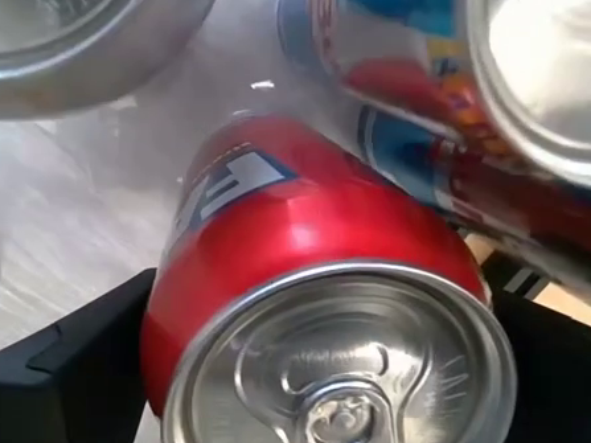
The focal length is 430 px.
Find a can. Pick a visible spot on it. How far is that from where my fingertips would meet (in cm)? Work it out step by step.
Where the fingertips would meet: at (304, 285), depth: about 10.9 cm
Can: at (324, 341), depth: about 7.5 cm
Ahead = object depth - fingertip depth = 7.5 - 10.9 = -3.4 cm
Right of the fingertips: about 0.0 cm
Down from the fingertips: about 0.4 cm
Straight-line distance = sqrt(ahead^2 + right^2 + down^2) = sqrt((-3.4)^2 + 0.0^2 + 0.4^2) = 3.4 cm
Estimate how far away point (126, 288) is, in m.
0.09
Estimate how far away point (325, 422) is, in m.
0.08
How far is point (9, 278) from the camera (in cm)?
18.2
